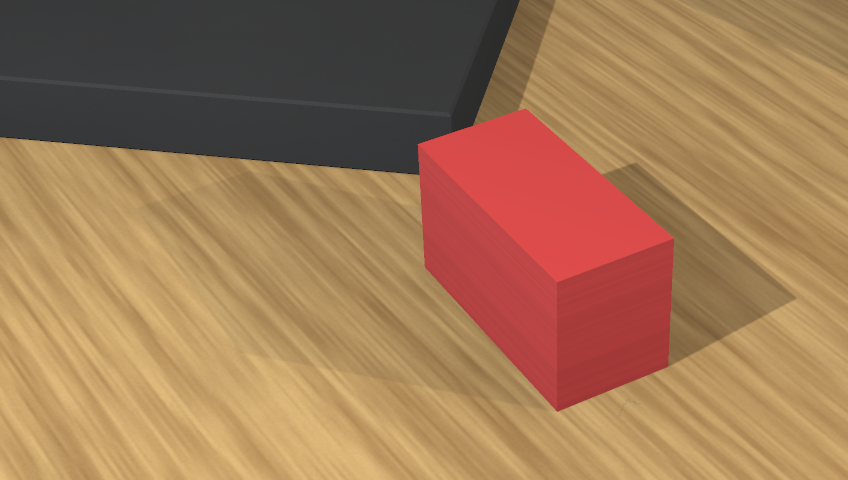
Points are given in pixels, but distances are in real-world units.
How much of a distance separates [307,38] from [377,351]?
11.7cm

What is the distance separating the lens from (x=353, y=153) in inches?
18.79

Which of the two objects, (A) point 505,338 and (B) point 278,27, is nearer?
(A) point 505,338

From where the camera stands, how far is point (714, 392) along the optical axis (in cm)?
40.1

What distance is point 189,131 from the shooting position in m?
0.485

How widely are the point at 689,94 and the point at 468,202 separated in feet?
0.401

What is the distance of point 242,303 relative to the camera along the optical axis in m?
0.436

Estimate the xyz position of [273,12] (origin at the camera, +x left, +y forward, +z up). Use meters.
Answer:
(0.043, 0.512, 0.066)

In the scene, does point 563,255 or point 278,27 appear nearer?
point 563,255

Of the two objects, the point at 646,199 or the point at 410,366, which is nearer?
the point at 410,366

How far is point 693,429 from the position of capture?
0.392 m

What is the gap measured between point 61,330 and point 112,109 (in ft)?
0.265

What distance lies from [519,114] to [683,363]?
73 millimetres

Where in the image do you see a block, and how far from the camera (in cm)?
(546, 257), 38.4 cm

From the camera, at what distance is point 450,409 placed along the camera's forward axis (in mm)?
401

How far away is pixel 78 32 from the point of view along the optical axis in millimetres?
507

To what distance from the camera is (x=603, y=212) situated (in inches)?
15.61

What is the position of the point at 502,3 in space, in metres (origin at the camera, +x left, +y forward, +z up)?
(-0.023, 0.522, 0.070)
